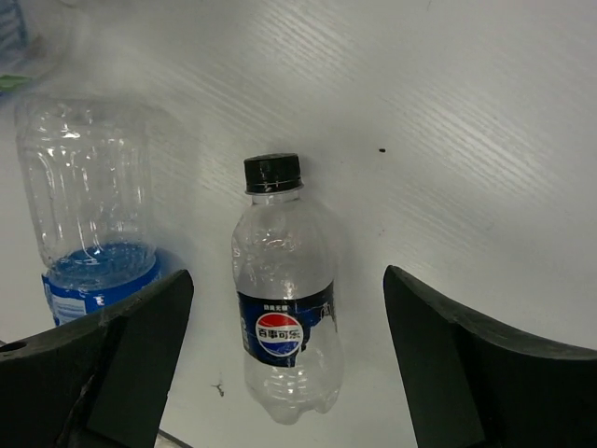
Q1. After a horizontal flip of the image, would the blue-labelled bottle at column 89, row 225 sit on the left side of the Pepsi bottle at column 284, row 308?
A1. No

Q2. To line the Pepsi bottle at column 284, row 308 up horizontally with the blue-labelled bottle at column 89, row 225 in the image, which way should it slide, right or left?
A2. Left

